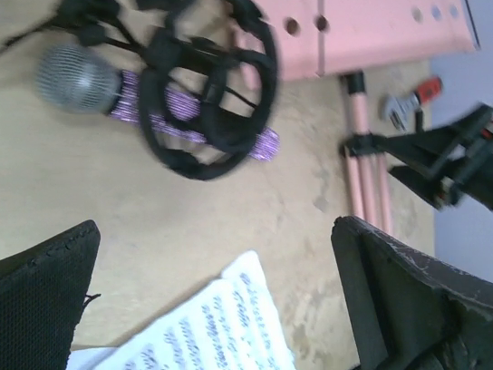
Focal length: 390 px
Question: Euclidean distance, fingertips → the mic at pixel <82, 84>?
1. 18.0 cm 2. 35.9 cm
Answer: 1.

